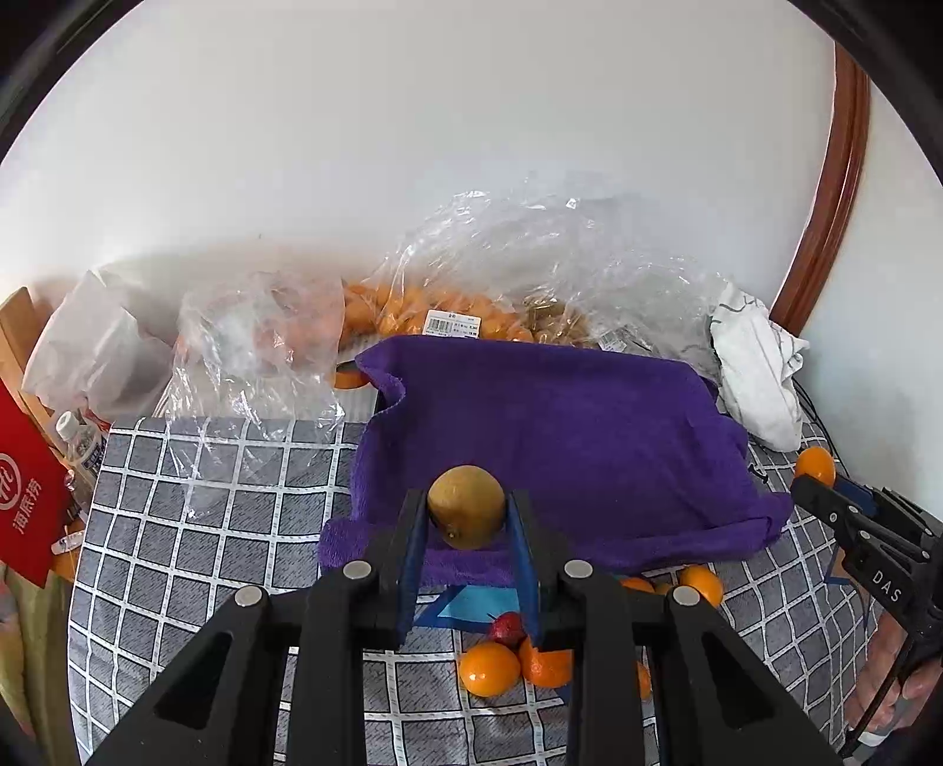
Which direction of camera yaw, left or right, would take the purple towel @ (626, 458) farther from the middle of the image? left
Suppose the image were accidentally flipped top-to-bottom. On which side of centre would the purple towel @ (626, 458) then be, left or right? right
